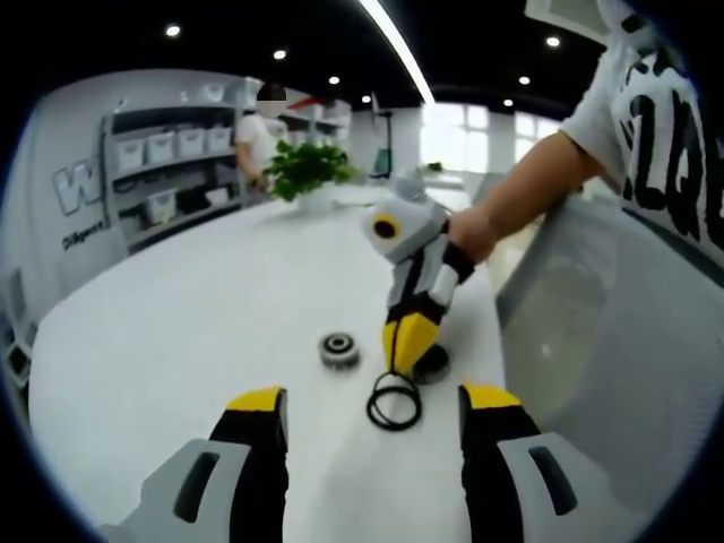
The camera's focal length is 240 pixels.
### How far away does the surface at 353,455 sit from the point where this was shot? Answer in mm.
Looks like 143 millimetres.

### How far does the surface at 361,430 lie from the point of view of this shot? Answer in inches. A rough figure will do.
Looks like 6 inches.

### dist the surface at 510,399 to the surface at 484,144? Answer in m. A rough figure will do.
About 5.18 metres apart.

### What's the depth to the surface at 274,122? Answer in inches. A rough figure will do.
About 59 inches from the camera.

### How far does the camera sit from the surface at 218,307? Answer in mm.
The depth is 324 millimetres.

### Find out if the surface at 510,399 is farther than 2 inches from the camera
yep

